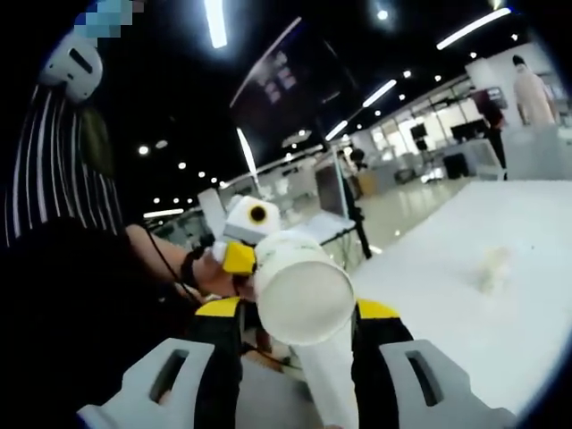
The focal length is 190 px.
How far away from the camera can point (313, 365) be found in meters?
0.296

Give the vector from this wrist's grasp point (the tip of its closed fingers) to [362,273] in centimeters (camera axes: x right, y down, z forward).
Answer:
(20.2, 12.2, 43.6)

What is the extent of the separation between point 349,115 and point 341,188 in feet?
17.435

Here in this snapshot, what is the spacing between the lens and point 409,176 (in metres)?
4.648

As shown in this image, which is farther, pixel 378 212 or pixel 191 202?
pixel 191 202

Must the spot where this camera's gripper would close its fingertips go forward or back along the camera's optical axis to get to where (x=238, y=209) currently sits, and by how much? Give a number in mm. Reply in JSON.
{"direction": "forward", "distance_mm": 131}

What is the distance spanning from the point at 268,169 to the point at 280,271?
587.5cm

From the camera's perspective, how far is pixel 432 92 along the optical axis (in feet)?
11.431

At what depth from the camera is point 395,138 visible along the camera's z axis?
15.529ft

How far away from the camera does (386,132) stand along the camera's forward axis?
15.879 feet

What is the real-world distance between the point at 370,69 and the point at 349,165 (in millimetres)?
2970

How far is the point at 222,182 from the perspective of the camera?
579.4 centimetres

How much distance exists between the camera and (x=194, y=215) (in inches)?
213.75

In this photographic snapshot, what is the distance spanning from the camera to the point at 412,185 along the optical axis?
455.1cm

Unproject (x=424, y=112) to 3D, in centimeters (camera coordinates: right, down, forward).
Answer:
(374.9, -308.0, 395.8)

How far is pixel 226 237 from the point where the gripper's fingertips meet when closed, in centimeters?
16.2

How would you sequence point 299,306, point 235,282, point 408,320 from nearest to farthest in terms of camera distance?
point 299,306 → point 235,282 → point 408,320

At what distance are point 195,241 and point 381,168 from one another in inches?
238.79

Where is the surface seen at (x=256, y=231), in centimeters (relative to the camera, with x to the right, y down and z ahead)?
(-5.4, 1.8, 25.4)

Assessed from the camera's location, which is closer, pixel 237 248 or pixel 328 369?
pixel 237 248

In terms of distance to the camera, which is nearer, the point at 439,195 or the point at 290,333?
the point at 290,333

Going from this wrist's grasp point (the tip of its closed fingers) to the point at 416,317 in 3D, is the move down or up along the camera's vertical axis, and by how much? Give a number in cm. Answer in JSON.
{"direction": "down", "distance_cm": 15.1}

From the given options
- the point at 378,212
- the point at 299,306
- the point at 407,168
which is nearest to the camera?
the point at 299,306

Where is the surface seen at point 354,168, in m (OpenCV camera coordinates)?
(1.736, -1.452, 5.302)

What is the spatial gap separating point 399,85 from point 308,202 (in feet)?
14.265

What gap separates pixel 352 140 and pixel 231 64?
4.278 meters

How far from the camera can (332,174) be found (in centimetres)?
62.5
